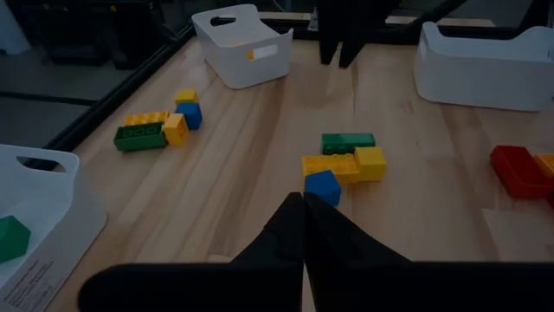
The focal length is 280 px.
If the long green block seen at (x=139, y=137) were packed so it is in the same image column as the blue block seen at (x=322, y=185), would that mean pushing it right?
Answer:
yes
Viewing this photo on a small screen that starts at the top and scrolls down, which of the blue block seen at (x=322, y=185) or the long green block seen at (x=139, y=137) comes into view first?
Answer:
the long green block
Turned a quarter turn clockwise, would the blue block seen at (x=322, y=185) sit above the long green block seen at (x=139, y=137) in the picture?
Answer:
no
